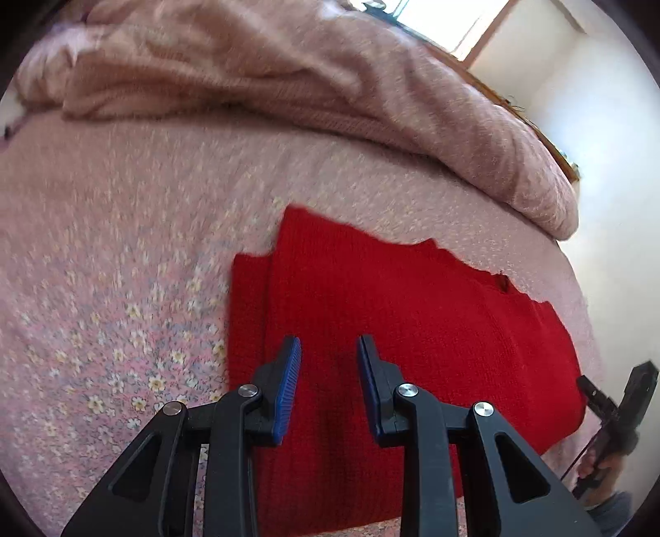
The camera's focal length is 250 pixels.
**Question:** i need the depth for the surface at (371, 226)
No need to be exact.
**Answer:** Roughly 25 cm

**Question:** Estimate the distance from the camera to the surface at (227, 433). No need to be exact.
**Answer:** Roughly 6 cm

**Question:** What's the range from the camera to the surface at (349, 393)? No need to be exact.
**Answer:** Roughly 14 cm

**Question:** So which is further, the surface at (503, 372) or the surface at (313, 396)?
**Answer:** The surface at (503, 372)

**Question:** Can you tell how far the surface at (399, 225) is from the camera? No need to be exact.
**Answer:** Roughly 27 cm

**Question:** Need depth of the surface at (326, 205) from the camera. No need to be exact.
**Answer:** Roughly 24 cm

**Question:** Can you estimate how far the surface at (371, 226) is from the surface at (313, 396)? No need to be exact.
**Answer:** Roughly 18 cm

